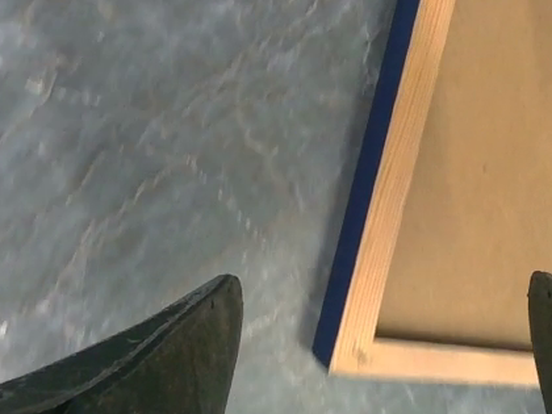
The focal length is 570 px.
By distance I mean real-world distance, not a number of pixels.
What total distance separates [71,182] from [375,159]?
0.105 metres

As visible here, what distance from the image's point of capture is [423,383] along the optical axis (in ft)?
0.829

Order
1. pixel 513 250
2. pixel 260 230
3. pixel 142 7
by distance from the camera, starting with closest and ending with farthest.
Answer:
pixel 142 7 → pixel 260 230 → pixel 513 250

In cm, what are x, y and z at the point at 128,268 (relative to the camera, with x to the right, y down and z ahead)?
(-5.0, 2.1, 21.0)

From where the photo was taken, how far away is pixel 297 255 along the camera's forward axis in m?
0.227

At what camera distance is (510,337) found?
9.93 inches

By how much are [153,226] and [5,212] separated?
0.143ft

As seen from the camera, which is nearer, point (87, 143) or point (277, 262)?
point (87, 143)

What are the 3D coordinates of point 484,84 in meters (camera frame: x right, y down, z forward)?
(0.089, -0.053, 0.234)

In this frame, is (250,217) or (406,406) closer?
(250,217)

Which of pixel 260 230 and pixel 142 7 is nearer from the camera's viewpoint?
pixel 142 7

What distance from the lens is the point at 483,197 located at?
0.784 ft

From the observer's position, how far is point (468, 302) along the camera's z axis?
9.55 inches

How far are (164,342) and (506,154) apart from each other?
190 millimetres

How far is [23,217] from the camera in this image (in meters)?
0.199

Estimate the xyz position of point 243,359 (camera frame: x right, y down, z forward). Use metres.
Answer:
(-0.012, 0.059, 0.226)

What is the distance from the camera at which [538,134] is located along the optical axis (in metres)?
0.246

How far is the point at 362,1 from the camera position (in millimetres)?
222

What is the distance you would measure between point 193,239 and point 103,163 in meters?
0.040

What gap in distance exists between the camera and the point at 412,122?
0.214m

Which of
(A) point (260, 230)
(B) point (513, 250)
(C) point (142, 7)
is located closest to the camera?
(C) point (142, 7)

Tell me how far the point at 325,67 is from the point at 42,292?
12.6 centimetres

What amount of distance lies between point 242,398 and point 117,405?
150 millimetres
